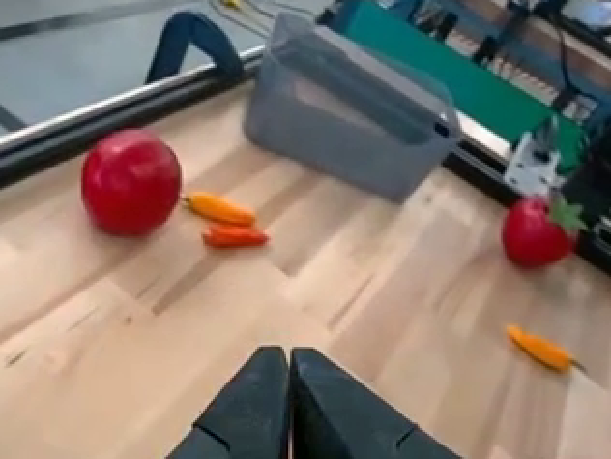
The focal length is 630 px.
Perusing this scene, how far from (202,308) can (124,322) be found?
55 millimetres

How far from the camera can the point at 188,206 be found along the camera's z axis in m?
0.476

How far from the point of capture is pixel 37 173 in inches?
16.94

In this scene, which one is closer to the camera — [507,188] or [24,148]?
[24,148]

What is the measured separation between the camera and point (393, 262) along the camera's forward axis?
0.543 metres

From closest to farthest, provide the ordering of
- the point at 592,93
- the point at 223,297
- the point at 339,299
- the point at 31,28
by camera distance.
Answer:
the point at 223,297 < the point at 339,299 < the point at 592,93 < the point at 31,28

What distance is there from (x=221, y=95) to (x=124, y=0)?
2.539 m

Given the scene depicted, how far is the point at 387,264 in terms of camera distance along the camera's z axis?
53.6cm

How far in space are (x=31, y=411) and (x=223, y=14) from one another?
314.8 centimetres

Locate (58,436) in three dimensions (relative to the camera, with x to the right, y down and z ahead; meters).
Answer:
(-0.123, 0.103, 0.295)

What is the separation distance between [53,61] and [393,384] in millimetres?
2179

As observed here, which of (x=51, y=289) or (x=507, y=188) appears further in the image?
(x=507, y=188)

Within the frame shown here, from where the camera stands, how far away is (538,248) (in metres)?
0.611

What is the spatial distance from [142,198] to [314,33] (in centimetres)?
41.8

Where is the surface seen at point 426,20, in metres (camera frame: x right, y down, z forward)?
(0.322, -0.566, 1.790)

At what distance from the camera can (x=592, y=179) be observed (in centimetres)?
69.1

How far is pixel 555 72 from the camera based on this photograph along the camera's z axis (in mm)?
1649

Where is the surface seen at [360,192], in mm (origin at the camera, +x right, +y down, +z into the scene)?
(50, -34, 607)

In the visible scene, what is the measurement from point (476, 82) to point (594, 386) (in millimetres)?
1215

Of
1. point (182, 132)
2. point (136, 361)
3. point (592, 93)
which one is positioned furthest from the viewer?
point (592, 93)

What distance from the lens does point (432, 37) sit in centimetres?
166.2

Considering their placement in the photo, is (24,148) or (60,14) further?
(60,14)

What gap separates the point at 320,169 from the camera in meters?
0.605
